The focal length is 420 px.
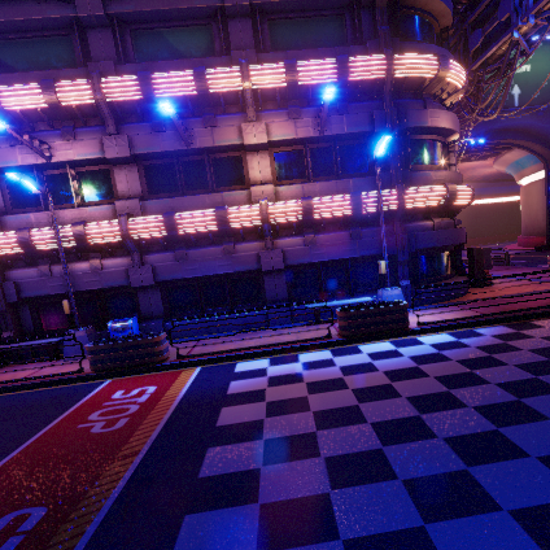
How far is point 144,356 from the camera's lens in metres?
12.7

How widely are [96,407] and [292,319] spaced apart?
8.46 metres

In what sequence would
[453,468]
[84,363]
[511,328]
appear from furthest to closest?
[84,363] → [511,328] → [453,468]

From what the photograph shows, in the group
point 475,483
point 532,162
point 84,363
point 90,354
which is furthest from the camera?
point 532,162

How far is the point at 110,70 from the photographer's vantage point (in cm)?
1624

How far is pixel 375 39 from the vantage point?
16.1 meters

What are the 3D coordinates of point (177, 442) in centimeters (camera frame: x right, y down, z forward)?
(-170, 298, 724)

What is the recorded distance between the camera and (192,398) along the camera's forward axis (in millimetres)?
9565

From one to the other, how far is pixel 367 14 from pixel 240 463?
1691cm

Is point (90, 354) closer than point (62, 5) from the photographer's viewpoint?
Yes

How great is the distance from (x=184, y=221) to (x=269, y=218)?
3.03 meters

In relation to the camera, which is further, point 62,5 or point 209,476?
point 62,5

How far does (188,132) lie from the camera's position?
16295 mm

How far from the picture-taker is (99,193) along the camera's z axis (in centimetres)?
1728

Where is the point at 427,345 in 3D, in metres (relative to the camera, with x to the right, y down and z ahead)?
(4.31, 2.02, 11.16)

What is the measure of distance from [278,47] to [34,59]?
8856mm

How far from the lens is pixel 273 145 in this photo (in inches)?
662

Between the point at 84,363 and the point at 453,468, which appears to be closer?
the point at 453,468

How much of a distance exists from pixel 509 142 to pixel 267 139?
36.4 metres

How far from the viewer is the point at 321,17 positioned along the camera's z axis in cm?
1692

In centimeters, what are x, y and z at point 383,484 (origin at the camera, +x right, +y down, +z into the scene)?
(138, 268, 492)

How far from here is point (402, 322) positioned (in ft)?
41.5

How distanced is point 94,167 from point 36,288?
5032 millimetres
